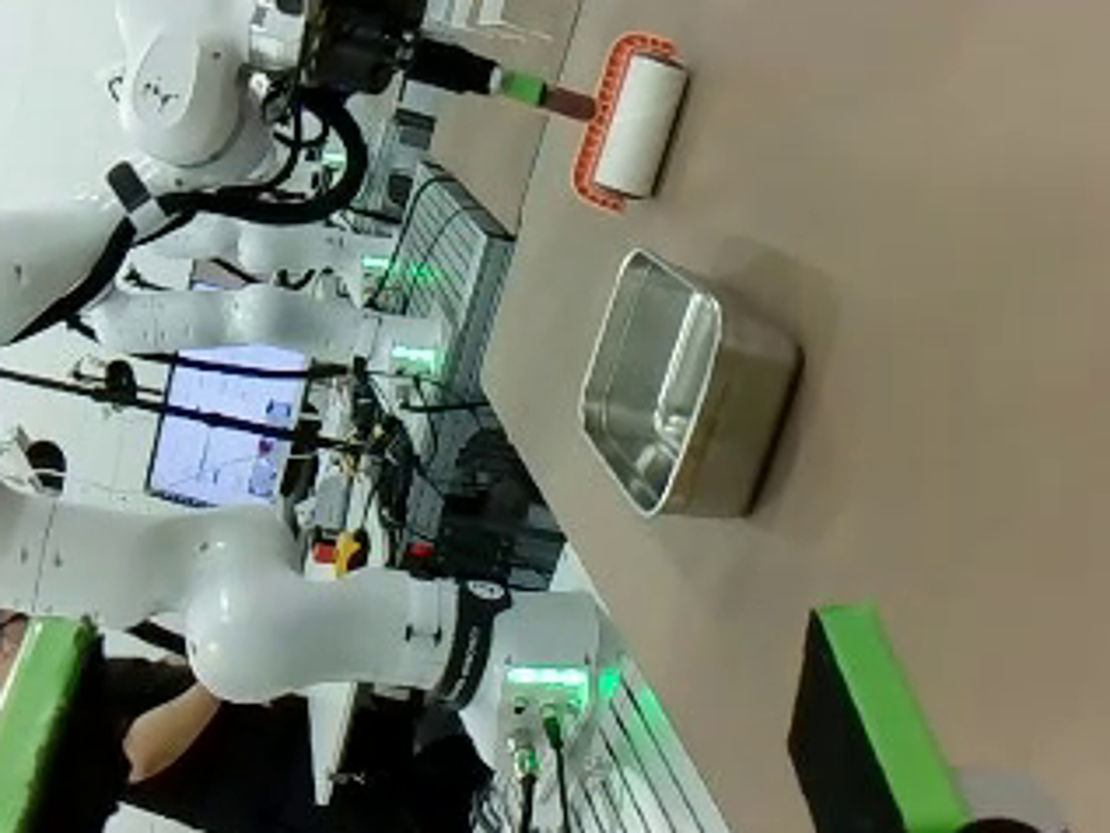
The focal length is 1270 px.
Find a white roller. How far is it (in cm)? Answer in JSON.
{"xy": [656, 82], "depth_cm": 92.3}
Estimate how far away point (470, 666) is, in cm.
117.1
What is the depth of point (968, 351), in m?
0.522
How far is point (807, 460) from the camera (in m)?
0.637
